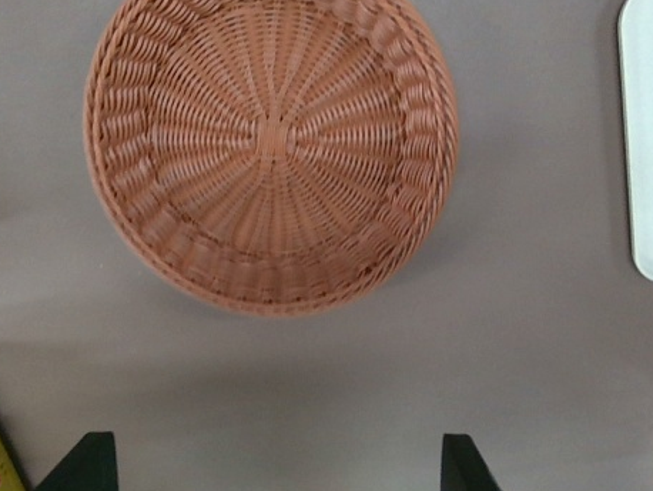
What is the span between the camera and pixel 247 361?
558 mm

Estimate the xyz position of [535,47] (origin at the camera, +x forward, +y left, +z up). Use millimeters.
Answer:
(461, -172, 163)

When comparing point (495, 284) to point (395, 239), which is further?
point (495, 284)

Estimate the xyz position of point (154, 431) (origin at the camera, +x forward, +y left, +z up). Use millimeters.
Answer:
(587, 185, -201)

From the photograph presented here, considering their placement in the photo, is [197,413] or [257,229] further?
[197,413]

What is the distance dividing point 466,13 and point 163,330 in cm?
39.9

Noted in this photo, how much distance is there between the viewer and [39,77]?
472mm

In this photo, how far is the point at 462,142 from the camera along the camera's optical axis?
485 mm

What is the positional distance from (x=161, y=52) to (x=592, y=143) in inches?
14.64

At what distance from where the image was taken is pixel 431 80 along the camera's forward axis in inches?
16.23

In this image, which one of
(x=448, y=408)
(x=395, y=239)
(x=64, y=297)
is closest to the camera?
(x=395, y=239)

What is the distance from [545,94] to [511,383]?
0.930ft

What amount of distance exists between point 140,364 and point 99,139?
24.2 cm

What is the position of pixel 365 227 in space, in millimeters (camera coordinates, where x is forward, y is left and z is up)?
(494, -35, 16)

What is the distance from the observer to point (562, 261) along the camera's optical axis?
0.520 m

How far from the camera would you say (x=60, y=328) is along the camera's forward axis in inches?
21.61

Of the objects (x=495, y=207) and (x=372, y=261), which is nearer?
(x=372, y=261)

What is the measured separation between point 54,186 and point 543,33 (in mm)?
444

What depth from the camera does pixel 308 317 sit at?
0.541 m

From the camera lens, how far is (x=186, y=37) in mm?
448

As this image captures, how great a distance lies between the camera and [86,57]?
0.466 meters

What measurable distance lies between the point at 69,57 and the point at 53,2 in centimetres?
4.3

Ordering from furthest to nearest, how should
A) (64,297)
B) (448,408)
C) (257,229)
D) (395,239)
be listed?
(448,408)
(64,297)
(257,229)
(395,239)
